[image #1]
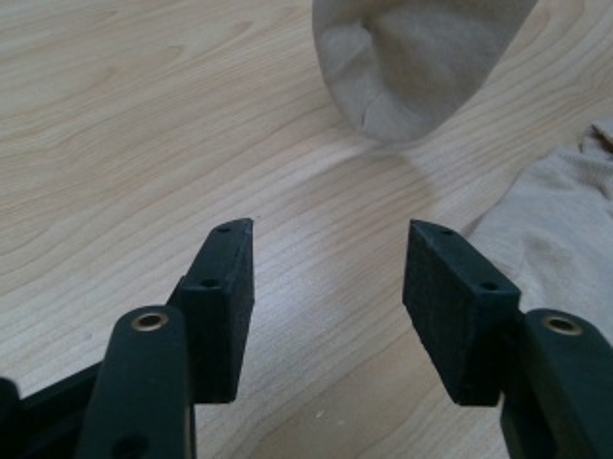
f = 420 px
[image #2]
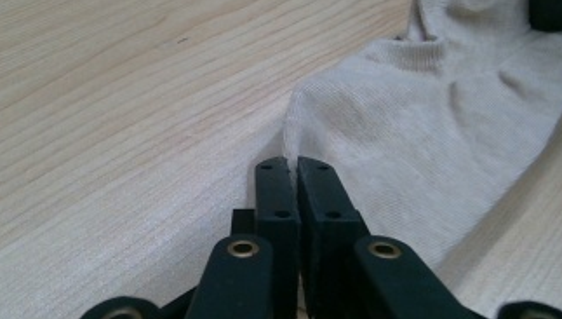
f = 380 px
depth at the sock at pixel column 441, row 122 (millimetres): 165
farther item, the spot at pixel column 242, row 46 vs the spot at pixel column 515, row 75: spot at pixel column 242, row 46
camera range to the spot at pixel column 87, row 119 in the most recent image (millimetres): 167
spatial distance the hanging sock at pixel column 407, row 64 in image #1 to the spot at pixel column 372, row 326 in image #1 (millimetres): 107
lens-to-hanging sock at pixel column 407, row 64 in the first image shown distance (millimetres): 172
